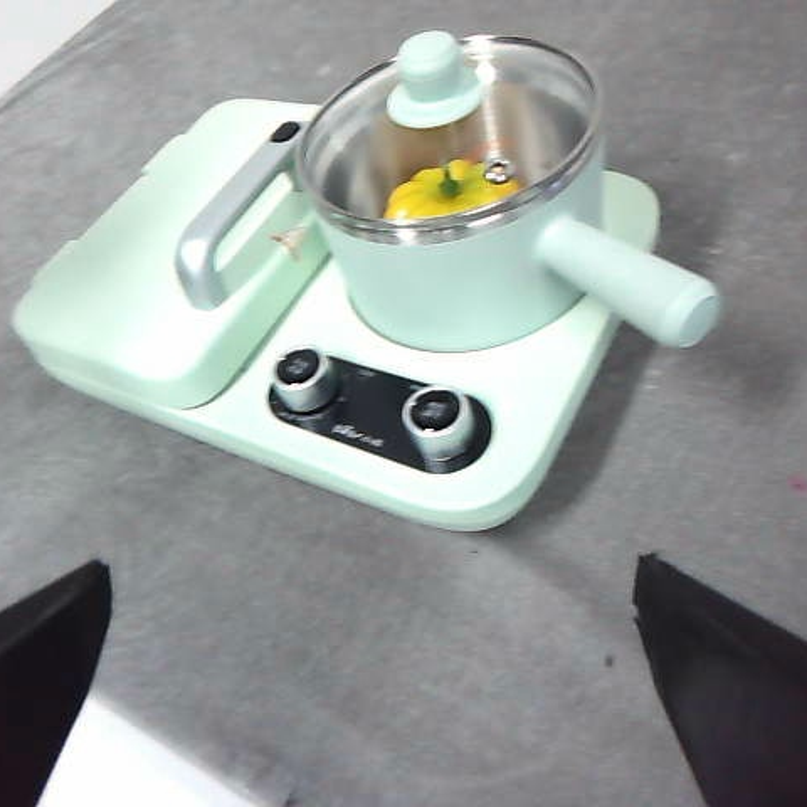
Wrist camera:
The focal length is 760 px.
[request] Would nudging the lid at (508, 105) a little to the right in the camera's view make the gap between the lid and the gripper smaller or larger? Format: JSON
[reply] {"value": "larger"}
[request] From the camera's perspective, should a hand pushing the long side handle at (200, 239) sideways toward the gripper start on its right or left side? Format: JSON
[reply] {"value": "left"}
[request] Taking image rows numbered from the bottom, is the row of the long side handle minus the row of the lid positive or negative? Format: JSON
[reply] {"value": "negative"}
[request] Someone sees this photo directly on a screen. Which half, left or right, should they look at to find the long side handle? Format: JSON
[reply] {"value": "left"}
